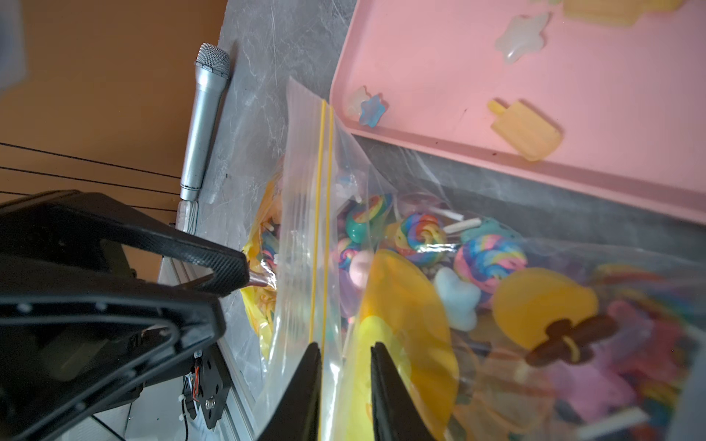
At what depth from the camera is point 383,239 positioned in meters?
0.14

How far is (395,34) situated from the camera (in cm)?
17.5

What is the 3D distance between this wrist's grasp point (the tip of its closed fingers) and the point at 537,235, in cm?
9.8

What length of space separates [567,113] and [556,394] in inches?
4.06

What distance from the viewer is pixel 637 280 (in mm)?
74

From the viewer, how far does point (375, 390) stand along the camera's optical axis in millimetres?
81

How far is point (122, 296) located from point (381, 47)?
7.83 inches

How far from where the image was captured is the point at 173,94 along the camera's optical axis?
477 millimetres

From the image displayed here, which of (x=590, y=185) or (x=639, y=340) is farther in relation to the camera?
(x=590, y=185)

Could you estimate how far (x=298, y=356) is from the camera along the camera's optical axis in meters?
0.10

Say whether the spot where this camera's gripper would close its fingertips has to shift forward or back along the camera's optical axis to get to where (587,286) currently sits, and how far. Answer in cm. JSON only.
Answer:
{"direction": "back", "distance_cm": 1.7}

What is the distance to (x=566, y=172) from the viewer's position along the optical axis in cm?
10.6

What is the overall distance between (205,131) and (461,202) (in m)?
0.41

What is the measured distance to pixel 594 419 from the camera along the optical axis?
0.07 meters

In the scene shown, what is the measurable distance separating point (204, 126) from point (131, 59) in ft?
0.62

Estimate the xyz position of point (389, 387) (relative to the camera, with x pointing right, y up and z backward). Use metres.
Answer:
(0.013, -0.046, -0.071)

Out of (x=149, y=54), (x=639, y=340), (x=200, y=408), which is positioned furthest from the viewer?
(x=149, y=54)

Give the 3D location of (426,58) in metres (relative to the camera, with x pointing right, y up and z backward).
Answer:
(0.052, 0.093, -0.157)

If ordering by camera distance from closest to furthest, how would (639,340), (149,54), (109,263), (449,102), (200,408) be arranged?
(639,340)
(109,263)
(449,102)
(200,408)
(149,54)

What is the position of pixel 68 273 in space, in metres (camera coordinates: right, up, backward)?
(-0.084, -0.016, -0.075)

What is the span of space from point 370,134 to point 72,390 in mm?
176

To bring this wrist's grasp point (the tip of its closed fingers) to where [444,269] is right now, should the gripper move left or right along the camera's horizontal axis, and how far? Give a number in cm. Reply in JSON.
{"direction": "right", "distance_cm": 4.2}

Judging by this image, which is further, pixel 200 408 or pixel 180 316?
pixel 200 408

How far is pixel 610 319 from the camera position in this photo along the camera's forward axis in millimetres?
69

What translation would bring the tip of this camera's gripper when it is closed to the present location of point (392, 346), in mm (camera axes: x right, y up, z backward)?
(20, -4, -14)

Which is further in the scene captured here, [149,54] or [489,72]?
[149,54]

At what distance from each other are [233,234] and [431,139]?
0.28m
